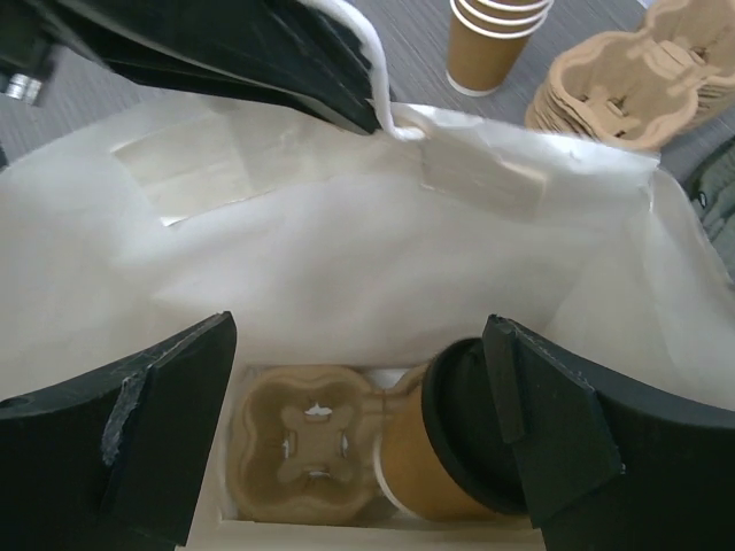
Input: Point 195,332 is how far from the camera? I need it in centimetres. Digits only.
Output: 12.4
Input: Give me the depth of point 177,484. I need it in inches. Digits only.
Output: 4.2
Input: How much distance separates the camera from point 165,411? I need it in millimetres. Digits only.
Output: 101
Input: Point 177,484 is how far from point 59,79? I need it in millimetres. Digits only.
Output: 516
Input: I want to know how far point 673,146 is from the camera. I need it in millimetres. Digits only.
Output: 459
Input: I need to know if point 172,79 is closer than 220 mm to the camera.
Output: Yes.
